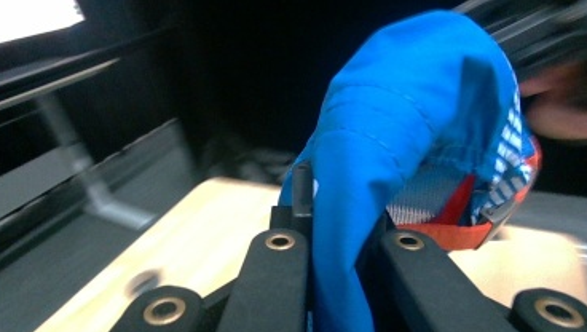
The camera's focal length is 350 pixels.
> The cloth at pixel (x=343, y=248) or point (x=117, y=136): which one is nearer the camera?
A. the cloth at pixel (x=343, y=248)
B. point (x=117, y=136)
A
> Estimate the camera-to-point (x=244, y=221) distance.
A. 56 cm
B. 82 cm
A
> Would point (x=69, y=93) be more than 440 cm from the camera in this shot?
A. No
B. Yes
A
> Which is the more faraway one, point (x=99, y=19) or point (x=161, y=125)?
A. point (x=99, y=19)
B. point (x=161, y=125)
B
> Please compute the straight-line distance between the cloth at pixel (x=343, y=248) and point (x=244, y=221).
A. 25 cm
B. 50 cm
B
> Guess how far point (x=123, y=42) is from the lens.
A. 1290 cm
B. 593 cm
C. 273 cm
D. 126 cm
D
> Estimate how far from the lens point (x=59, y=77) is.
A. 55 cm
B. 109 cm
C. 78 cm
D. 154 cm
B
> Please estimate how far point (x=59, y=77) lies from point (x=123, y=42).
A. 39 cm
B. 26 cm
B
